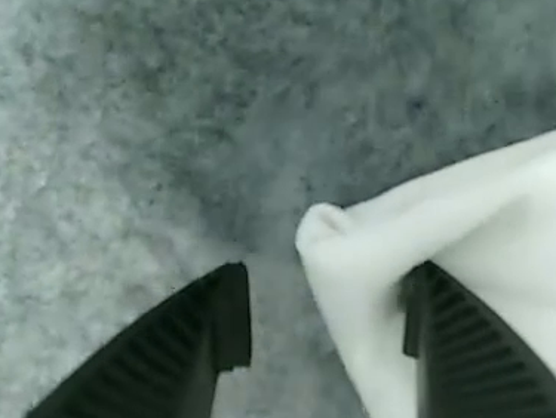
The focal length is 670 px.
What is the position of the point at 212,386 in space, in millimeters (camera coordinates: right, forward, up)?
(-11, 115, -30)

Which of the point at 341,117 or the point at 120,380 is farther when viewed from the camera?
the point at 341,117

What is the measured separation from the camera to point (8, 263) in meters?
0.13

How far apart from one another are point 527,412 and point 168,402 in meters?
0.05

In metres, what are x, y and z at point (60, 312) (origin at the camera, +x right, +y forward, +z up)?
(-0.044, 0.138, -0.021)

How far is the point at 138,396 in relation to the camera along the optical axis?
9.7cm

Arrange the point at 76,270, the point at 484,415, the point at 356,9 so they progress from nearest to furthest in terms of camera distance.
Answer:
the point at 484,415 → the point at 356,9 → the point at 76,270

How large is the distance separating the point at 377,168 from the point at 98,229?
5.5 centimetres

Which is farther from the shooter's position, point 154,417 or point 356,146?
point 356,146

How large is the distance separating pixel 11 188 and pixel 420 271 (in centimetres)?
7.8

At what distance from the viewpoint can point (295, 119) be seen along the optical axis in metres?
0.12

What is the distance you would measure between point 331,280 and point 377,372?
0.87 inches

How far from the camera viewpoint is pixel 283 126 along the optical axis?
0.12m

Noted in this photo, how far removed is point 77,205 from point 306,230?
44 millimetres

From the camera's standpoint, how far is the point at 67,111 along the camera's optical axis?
0.12m

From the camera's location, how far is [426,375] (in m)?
0.10

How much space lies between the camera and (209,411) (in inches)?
4.49

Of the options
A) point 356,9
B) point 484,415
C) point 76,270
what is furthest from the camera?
point 76,270

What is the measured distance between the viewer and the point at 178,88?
0.12 metres

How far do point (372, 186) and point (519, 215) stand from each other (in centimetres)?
2.7

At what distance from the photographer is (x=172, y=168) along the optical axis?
0.410ft

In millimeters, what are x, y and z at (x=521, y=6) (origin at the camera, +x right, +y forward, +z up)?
(42, 112, 35)

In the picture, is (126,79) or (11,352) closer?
(126,79)
